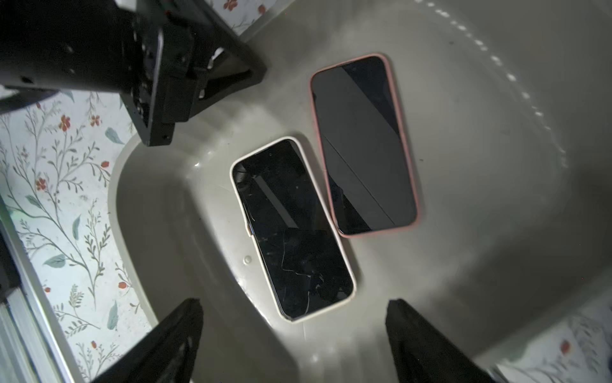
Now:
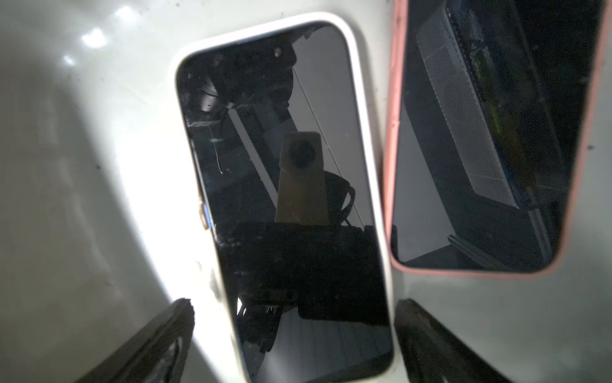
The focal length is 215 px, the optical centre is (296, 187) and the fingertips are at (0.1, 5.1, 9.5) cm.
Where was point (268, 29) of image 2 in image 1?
[265, 147]
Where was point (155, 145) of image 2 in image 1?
[225, 203]
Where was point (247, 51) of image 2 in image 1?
[258, 156]
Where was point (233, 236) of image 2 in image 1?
[263, 236]
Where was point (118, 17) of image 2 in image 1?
[206, 154]
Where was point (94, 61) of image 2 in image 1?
[197, 173]
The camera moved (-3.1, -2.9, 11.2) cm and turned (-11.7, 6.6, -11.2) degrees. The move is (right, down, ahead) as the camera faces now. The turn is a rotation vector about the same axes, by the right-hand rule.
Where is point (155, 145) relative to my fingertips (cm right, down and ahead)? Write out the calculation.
Same point in image 1: (225, 203)
Lens distortion: small
With the camera's turn undone = (225, 203) rotated by (11.7, -6.6, 11.2) degrees = (198, 141)
Parallax in x = 198 - 155 = 43 px
Pixels from centre = 198 - 296 = -98 px
Depth = (focal length × move right - pixels from centre × move ahead) / parallax = (215 × (-3.1) - (-98) × 11.2) / 43 = (-666.5 - (-1097.6)) / 43 = 431.1 / 43 = 10.0 cm
Right of the camera = (x - centre x) × depth / focal length = (155 - 296) × 10.0 / 215 = -6.6 cm
Down from the camera = (y - centre y) × depth / focal length = (145 - 187) × 10.0 / 215 = -2.0 cm
Offset = (right, down, depth) - fingertips = (-6.6, -2.0, 10.0) - (0.1, 5.1, 9.5) = (-6.7, -7.1, 0.5) cm
Between the fingers? no
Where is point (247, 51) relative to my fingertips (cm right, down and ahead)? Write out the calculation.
Same point in image 1: (258, 156)
Lens distortion: small, but non-square pixels can throw off triangulation
Depth by eye ≈ 9.1 cm
Right of the camera ≈ -2.1 cm
Down from the camera ≈ -5.4 cm
Offset = (right, down, depth) - fingertips = (-2.1, -5.4, 9.1) - (0.1, 5.1, 9.5) = (-2.2, -10.5, -0.4) cm
Between the fingers? no
